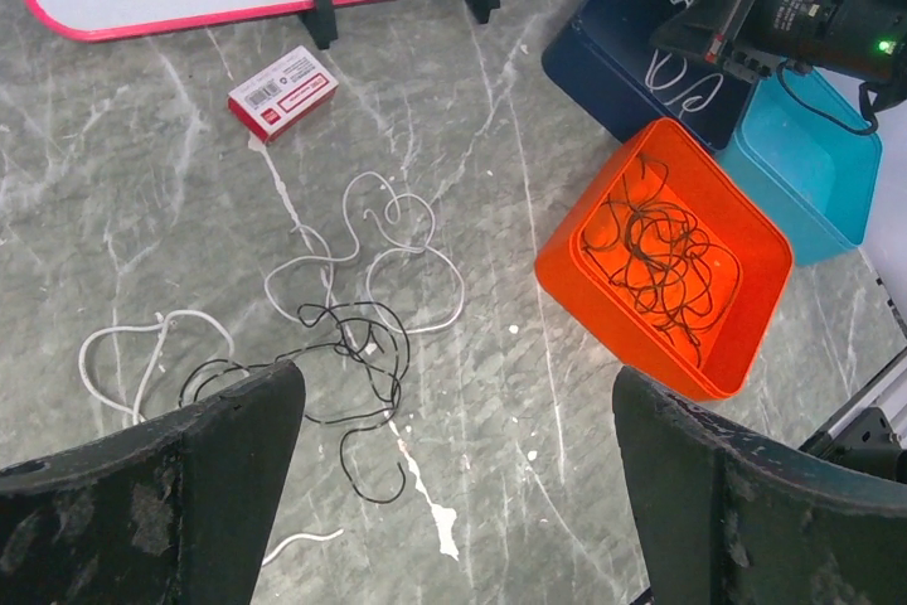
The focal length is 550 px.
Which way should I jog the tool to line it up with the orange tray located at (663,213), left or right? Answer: Right, judging by the image.
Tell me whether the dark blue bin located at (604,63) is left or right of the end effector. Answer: Right, no doubt.
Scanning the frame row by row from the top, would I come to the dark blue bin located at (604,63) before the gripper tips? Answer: Yes.
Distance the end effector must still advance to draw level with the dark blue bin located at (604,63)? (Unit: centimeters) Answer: 37.2 centimeters ahead.
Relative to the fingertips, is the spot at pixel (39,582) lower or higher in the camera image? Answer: The spot at pixel (39,582) is lower in the camera image.
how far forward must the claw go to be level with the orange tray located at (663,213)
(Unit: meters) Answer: 0.311 meters along the approach axis.
